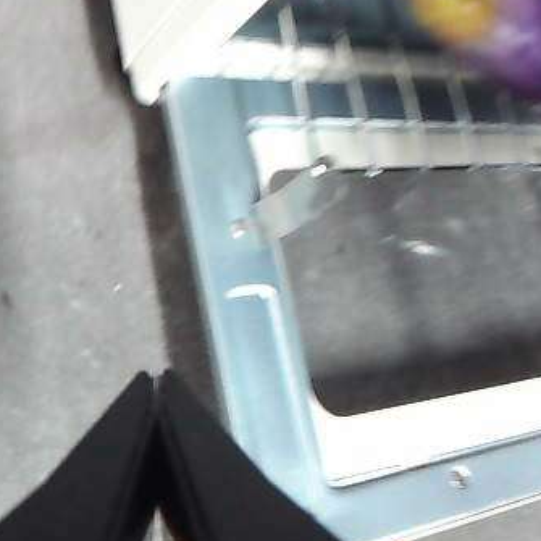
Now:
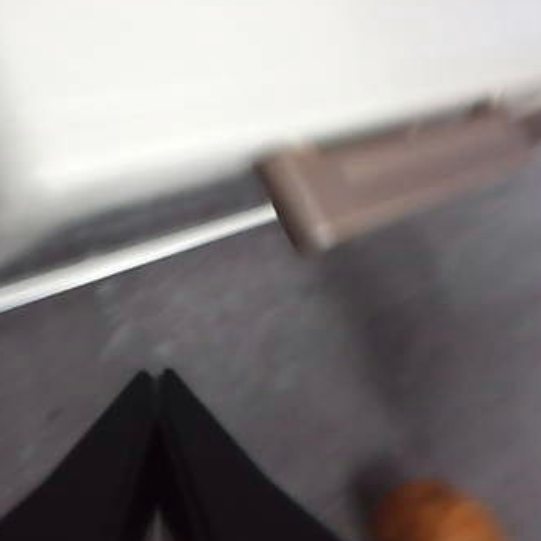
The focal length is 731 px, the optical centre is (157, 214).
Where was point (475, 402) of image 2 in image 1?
out of view
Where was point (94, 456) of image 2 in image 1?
on the gripper
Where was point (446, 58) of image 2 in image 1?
out of view
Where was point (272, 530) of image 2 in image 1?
on the gripper
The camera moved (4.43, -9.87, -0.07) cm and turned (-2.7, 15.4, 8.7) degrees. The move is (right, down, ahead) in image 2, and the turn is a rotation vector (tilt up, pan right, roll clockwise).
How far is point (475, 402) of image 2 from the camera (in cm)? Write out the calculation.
Match in image 1: out of view, so can't triangulate
Depth by eye ~ 52.8 cm
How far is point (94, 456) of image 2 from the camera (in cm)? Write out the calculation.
Match in image 1: it moves with the camera, so can't triangulate
Depth by eye ~ 9.2 cm
